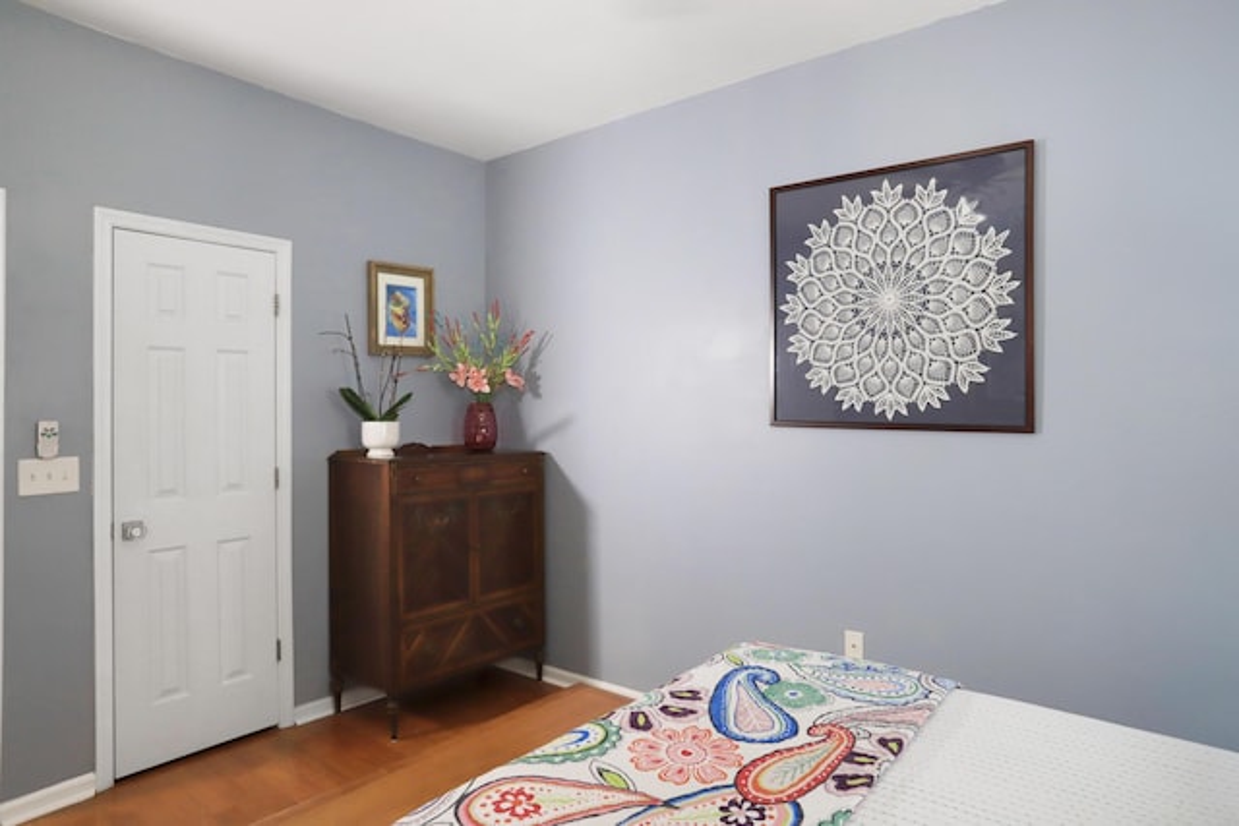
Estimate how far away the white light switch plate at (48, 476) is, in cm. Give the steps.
Edges: (17, 478), (80, 474)
Physical span: about 20.5 cm
Span in pixels = sqrt((80 - 17)^2 + (478 - 474)^2) = 63 px
Focal length: about 740 px
Distance from the camera = focal length * physical span / span in pixels = 740 * 20.5 / 63 = 240.8 cm
